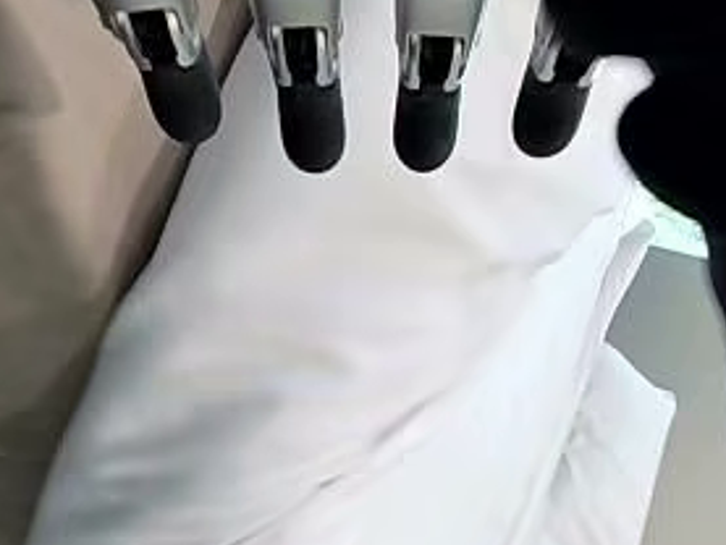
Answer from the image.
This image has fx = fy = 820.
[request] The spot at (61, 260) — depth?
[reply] 23.3 centimeters
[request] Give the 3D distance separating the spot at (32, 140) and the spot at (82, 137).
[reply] 1.1 centimeters
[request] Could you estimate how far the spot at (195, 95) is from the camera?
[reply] 17.0 centimeters
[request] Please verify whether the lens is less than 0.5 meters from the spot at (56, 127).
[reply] yes
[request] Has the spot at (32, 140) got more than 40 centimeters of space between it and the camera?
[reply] no
